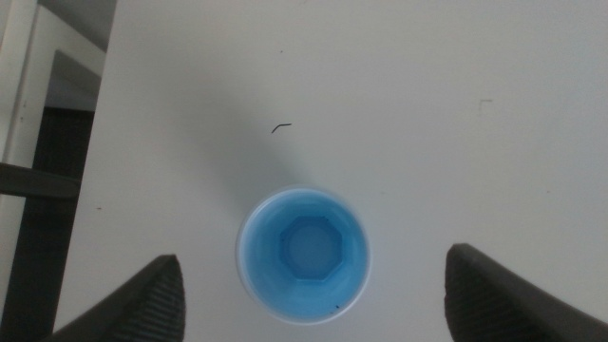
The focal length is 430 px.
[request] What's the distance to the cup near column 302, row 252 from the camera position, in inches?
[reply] Somewhere near 12.1 in.
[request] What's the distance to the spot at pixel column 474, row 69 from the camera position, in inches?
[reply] Somewhere near 12.8 in.
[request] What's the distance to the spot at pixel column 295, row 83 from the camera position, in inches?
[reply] Somewhere near 13.2 in.
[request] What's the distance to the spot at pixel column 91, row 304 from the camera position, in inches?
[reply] Somewhere near 12.3 in.
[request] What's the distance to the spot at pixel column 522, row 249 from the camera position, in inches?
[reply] Somewhere near 11.8 in.
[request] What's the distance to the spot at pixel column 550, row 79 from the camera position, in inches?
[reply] Somewhere near 12.6 in.
